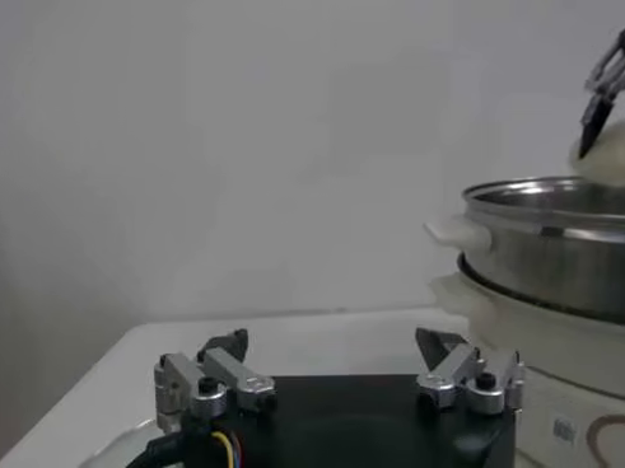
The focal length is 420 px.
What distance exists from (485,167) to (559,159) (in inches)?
4.57

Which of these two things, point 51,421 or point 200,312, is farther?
point 200,312

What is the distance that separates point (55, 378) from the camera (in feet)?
2.415

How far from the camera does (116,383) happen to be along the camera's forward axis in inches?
20.37

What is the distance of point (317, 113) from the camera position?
635 mm

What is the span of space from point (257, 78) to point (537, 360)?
51.5 cm

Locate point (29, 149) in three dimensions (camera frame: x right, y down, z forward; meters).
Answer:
(-0.440, -0.131, 0.645)

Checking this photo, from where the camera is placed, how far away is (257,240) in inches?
26.74

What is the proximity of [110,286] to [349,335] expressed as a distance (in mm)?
407

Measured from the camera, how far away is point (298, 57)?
617mm

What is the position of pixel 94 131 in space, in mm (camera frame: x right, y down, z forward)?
(-335, -157, 640)

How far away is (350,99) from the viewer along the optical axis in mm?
630

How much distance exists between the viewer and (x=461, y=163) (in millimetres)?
651

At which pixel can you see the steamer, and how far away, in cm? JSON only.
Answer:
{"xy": [588, 240], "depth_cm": 27.6}

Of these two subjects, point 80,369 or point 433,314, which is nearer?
point 433,314

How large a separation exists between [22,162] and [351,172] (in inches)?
20.34

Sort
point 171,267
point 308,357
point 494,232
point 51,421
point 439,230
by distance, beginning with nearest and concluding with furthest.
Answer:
1. point 494,232
2. point 439,230
3. point 51,421
4. point 308,357
5. point 171,267

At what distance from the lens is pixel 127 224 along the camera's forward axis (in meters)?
0.672
